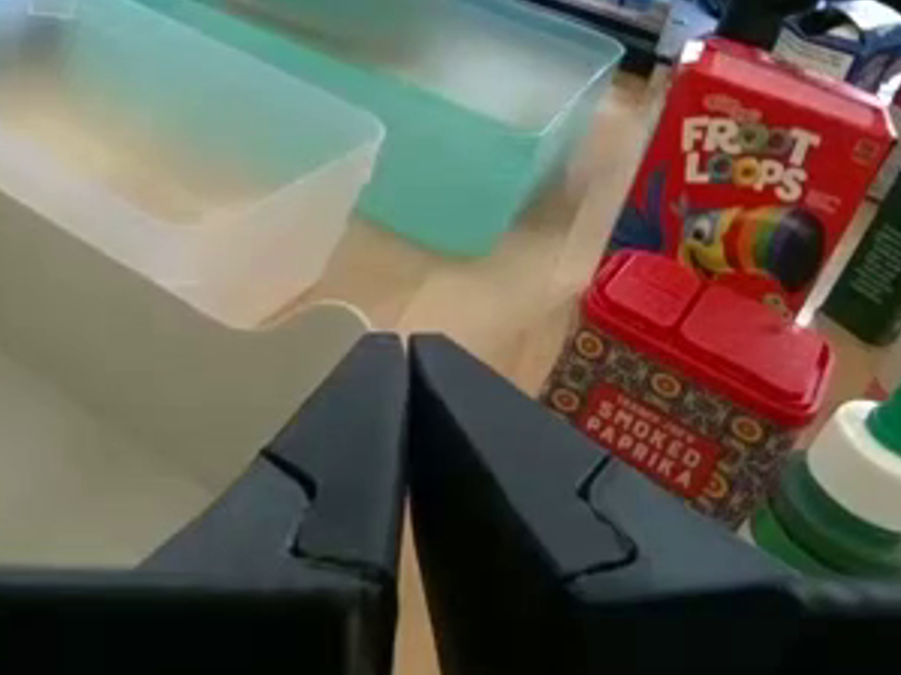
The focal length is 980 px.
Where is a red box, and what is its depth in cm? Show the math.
Pixel: (769, 146)
Edges: (653, 136), (853, 213)
Size in the image = √((853 - 653)² + (213 - 136)²) = 214 px
True size ≈ 7.2 cm
Distance = focal length · true size / size in the image = 980 · 7.2 / 214 = 33.0 cm
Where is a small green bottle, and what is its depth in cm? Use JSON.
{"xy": [845, 522], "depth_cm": 21.4}
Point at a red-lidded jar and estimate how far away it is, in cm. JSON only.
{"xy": [691, 372], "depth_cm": 25.7}
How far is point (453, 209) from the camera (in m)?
0.413
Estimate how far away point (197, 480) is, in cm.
28.3
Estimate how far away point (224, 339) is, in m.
0.260
